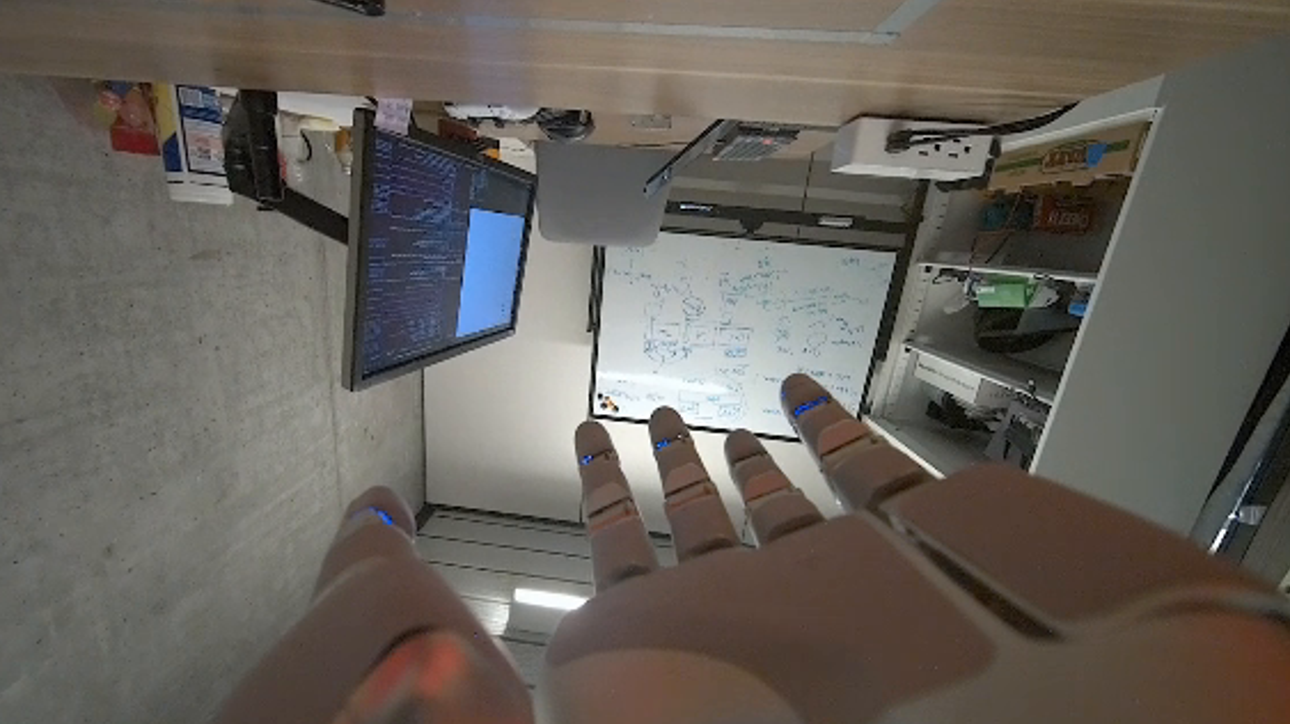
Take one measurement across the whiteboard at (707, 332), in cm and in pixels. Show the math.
Actual span: about 115.2 cm
Opposite edges: (598, 323), (874, 347)
Span in pixels = sqrt((874 - 598)^2 + (347 - 323)^2) = 277 px
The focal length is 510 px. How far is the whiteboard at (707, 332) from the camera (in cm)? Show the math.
Depth = focal length * actual span / span in pixels = 510 * 115.2 / 277 = 212.1 cm
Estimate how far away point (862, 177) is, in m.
2.017
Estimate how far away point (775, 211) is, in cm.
197.0
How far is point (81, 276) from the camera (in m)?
1.002
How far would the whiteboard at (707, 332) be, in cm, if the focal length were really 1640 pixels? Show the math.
Depth = focal length * actual span / span in pixels = 1640 * 115.2 / 277 = 682.1 cm
